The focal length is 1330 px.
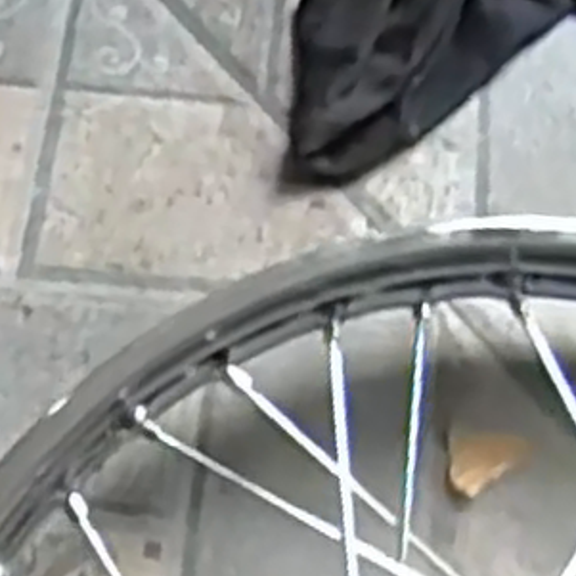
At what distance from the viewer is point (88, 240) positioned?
54.5 cm

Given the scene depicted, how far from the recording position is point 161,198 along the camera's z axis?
21.65 inches

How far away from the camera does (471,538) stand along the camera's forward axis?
50.4 cm

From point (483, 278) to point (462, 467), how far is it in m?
0.074

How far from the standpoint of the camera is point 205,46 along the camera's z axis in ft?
1.899

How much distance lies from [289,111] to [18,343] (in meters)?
0.148

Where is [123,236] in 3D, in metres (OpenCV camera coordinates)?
(-0.067, -0.021, 0.546)

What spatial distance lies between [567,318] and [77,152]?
0.212 m

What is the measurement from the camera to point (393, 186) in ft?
1.813

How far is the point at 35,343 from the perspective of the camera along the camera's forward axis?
0.530 meters

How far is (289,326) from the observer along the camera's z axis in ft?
1.563

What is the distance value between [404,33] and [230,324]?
0.168m

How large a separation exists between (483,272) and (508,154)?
10.5cm

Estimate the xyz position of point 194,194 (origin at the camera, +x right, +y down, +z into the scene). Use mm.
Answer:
(-39, -39, 549)

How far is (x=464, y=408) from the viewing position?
0.521 m

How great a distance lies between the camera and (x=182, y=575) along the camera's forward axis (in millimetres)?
495

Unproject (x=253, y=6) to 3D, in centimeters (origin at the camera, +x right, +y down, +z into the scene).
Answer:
(-1.5, -12.5, 58.7)

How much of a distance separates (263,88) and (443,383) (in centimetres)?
14.9
